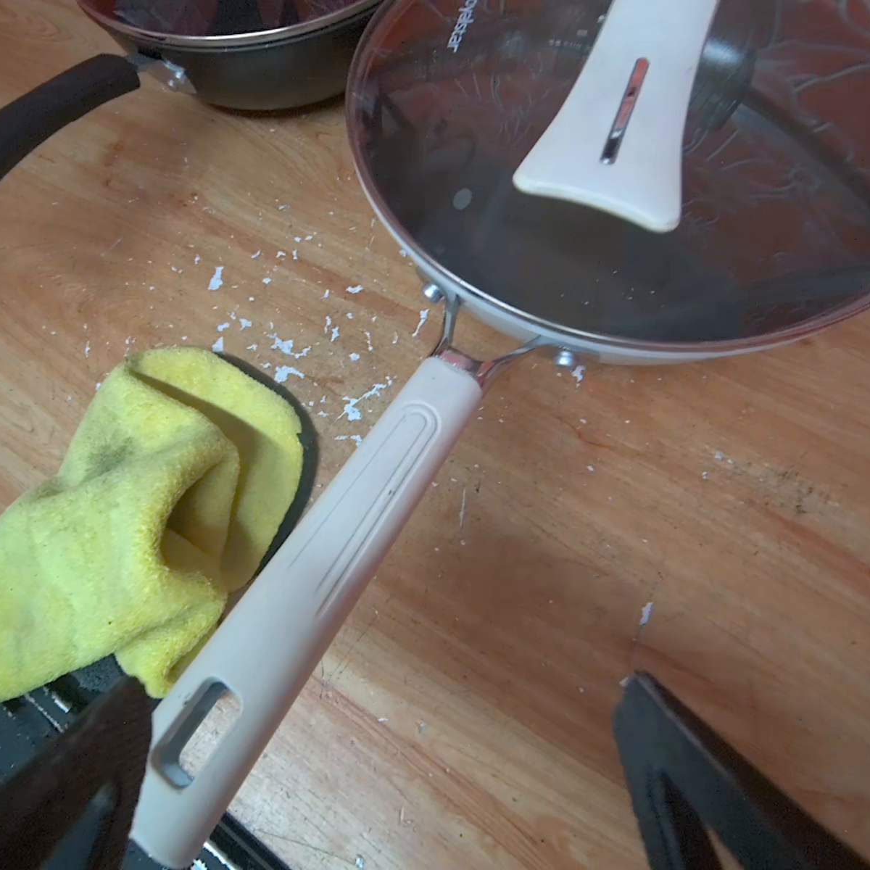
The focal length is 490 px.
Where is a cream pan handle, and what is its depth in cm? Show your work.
Position in the image: (264, 650)
Edge pixels: (254, 580), (336, 632)
Apparent size = √((336 − 254)² + (632 − 580)²) = 97 px
True size ≈ 3.0 cm
Distance = focal length × true size ÷ apparent size = 490 × 3.0 ÷ 97 = 15.2 cm
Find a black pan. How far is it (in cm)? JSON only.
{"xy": [254, 56], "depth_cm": 31.9}
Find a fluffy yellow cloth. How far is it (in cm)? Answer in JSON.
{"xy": [109, 566], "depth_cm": 21.6}
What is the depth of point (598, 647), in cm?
24.7
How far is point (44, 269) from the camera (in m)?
0.370
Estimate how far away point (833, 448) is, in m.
0.273
